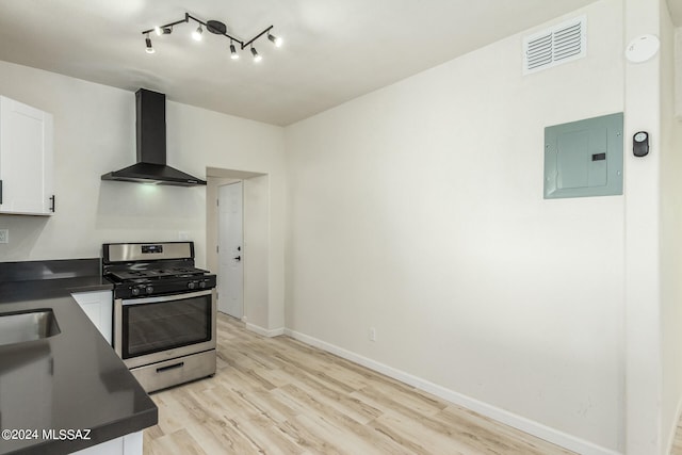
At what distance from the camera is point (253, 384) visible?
307cm

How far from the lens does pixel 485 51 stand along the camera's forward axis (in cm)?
257

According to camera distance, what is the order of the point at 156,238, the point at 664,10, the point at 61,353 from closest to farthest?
the point at 61,353, the point at 664,10, the point at 156,238

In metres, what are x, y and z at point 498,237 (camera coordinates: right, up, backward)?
(1.08, -0.07, -2.50)

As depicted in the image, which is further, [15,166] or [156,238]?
[156,238]

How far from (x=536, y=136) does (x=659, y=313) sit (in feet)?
3.85

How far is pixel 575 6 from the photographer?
2.12m

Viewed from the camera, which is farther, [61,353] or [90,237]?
[90,237]

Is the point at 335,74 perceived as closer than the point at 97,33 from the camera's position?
No

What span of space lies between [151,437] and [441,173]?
267cm

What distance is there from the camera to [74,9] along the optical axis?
2.10 meters

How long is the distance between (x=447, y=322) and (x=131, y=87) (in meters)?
3.41

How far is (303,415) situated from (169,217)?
231cm

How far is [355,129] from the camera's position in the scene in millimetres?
3592

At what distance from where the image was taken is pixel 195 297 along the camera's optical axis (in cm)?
312

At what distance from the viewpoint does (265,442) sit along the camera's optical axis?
2234 mm

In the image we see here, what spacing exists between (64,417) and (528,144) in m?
2.56

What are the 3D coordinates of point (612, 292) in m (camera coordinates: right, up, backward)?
(1.50, -0.36, -2.02)

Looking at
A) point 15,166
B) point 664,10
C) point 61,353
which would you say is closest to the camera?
point 61,353

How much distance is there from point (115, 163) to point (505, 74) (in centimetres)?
331

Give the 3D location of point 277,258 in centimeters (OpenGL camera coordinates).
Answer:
(-78, -38, -449)

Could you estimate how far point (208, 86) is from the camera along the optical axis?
3268 millimetres

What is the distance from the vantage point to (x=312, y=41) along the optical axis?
2475 mm
